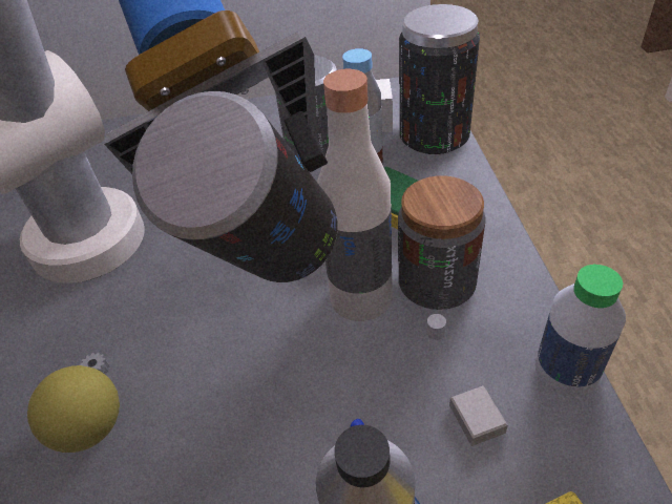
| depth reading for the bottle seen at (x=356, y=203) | 44.0 cm |
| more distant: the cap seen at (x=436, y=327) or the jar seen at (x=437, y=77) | the jar |
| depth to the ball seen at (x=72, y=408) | 43.0 cm |
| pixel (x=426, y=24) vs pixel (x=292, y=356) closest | pixel (x=292, y=356) |
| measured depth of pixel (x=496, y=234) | 60.7 cm |
